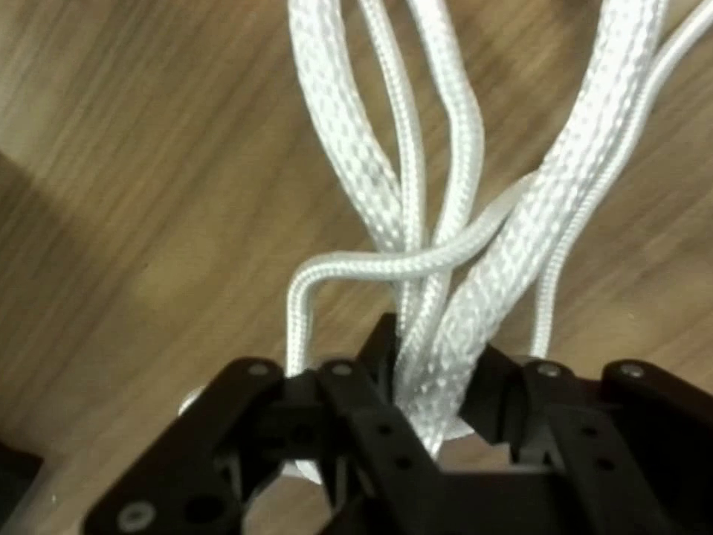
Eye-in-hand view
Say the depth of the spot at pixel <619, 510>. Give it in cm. roughly 7.9 centimetres
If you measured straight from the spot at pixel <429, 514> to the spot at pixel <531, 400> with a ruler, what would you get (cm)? roughly 5.5 centimetres
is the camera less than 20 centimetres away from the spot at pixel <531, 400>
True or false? true
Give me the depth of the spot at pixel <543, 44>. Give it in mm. roughly 189 millimetres
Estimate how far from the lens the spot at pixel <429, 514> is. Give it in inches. roughly 3.0 inches
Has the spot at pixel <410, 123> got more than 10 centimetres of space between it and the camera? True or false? true
